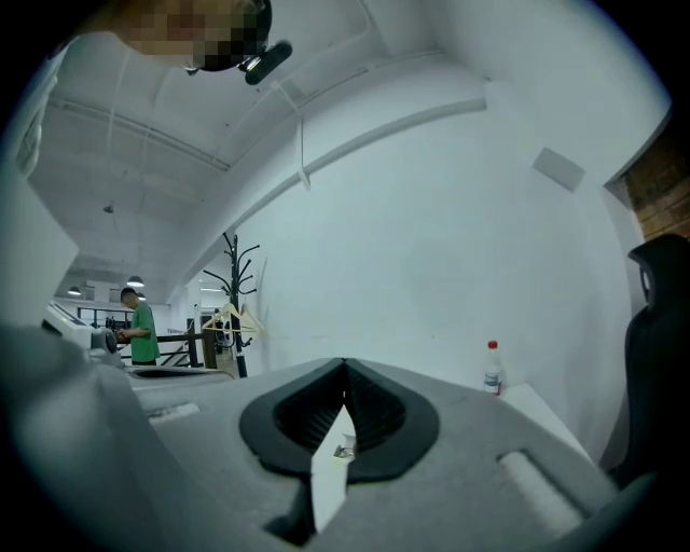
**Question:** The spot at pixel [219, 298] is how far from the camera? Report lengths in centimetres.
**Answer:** About 410.4 centimetres from the camera.

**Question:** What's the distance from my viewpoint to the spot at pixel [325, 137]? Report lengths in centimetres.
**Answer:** Looks like 101.0 centimetres.

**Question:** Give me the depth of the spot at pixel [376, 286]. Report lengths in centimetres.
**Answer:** 74.7 centimetres, roughly.

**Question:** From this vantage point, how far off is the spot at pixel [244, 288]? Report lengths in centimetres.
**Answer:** That's 134.2 centimetres.

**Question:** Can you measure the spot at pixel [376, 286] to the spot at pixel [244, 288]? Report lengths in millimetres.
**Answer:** Straight line: 1224 millimetres.

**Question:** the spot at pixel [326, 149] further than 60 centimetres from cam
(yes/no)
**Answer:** yes

